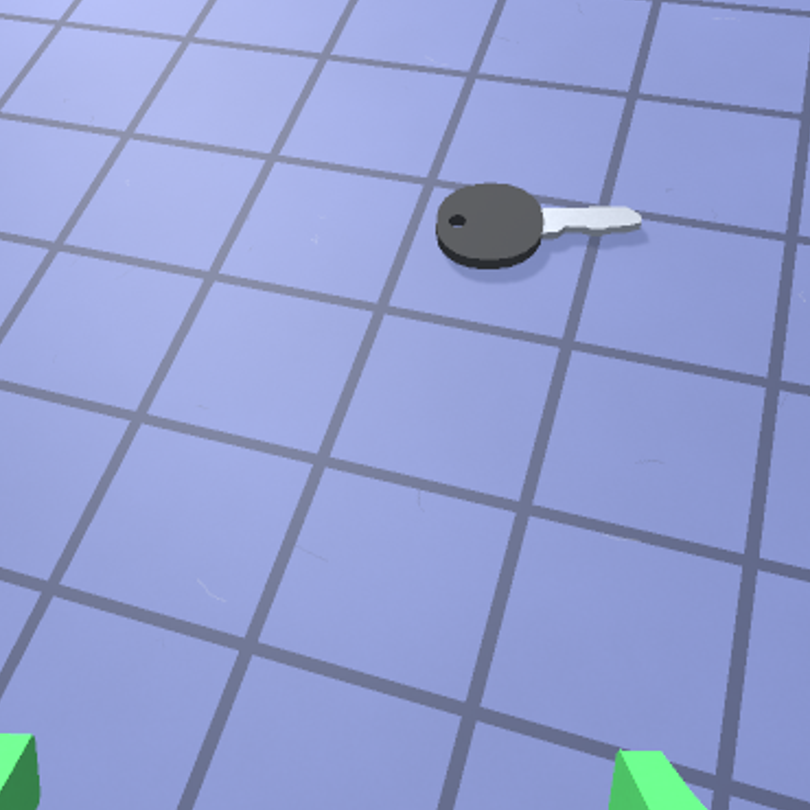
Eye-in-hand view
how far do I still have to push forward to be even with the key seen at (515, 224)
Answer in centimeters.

13.2 centimeters from the fingertips.

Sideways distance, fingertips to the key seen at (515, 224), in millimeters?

Around 42 millimeters right.

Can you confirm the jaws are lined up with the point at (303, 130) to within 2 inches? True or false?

false

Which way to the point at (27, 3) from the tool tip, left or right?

I'm going with left.

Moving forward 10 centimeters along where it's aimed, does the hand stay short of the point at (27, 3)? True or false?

true

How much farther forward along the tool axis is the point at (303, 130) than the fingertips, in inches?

Around 6.6 inches to go.

